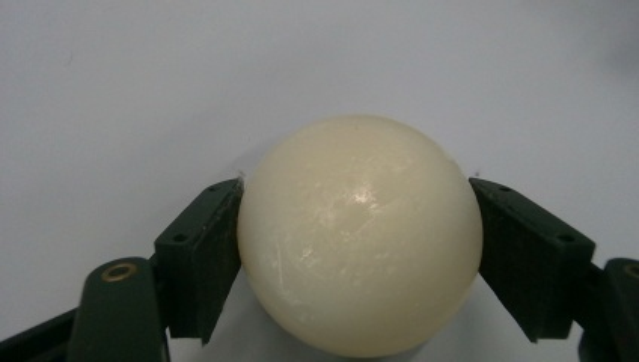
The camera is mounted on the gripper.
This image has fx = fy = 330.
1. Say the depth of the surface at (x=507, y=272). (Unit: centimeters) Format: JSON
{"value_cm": 8.0}
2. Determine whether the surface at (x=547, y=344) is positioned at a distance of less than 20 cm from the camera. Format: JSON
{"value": true}
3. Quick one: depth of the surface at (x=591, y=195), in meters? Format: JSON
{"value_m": 0.124}
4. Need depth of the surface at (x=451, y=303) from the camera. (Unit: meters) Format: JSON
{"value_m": 0.074}
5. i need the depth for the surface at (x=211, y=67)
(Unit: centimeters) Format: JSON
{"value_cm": 14.7}
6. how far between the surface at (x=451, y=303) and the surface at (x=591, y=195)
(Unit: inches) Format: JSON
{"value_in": 3.7}
